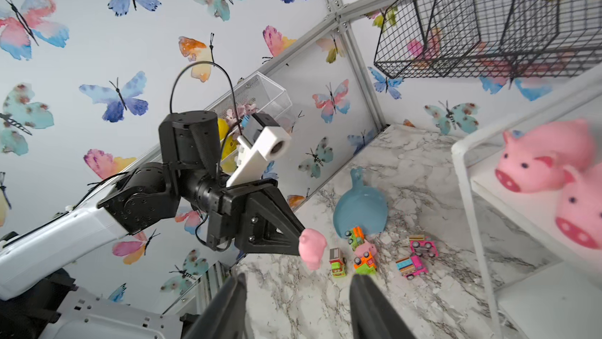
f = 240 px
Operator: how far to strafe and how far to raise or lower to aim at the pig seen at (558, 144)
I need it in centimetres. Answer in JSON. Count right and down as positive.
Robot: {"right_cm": 14.9, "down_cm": -3.2}
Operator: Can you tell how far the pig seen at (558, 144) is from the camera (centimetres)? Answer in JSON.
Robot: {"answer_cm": 13.5}
